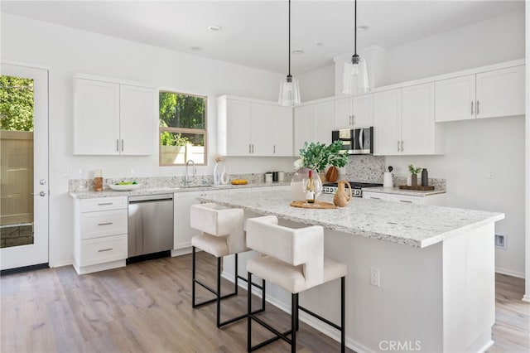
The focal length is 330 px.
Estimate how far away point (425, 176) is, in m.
4.41
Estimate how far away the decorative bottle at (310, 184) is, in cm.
275.8
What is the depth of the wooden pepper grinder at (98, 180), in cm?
426.2
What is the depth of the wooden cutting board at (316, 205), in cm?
268.2
